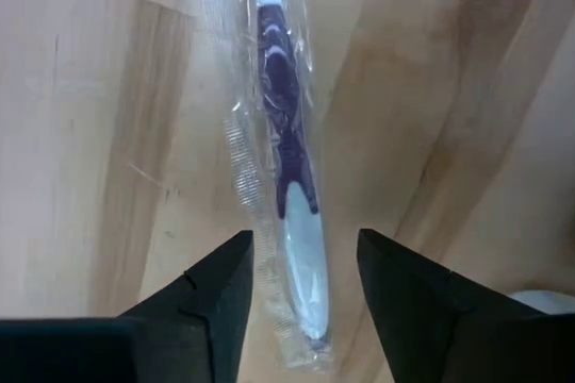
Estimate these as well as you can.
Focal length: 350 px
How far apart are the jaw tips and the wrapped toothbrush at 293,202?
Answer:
0.016 m.
